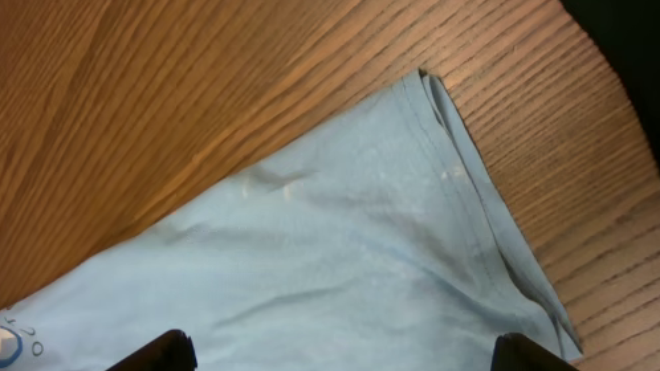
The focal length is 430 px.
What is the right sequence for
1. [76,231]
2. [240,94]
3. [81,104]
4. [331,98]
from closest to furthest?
[331,98], [240,94], [81,104], [76,231]

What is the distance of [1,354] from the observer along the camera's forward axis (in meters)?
0.413

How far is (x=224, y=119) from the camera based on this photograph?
0.279 m

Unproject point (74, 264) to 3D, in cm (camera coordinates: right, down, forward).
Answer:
(-21.2, 6.6, 35.9)

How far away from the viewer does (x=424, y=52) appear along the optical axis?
0.226 m

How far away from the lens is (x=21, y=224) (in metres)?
0.376

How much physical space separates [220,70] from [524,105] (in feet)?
0.590

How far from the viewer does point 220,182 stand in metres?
0.289

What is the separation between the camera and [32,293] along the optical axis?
388 mm

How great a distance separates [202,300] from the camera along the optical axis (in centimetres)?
30.7

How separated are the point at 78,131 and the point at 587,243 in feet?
1.143

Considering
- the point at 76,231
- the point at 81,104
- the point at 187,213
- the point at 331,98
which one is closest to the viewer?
the point at 331,98

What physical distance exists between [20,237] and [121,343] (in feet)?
0.441

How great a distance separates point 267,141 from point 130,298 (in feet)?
0.583

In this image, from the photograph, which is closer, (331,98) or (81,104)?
(331,98)

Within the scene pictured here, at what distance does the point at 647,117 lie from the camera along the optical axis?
7.52 inches

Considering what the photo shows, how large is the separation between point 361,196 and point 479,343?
10.6 cm

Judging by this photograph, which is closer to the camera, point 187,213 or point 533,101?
point 533,101

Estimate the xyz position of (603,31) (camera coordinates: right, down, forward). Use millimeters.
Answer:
(124, -70, 191)

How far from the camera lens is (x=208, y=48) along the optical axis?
275 mm

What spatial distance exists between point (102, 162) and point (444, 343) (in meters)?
0.273

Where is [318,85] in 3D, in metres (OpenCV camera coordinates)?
(-0.006, -0.058, 0.251)
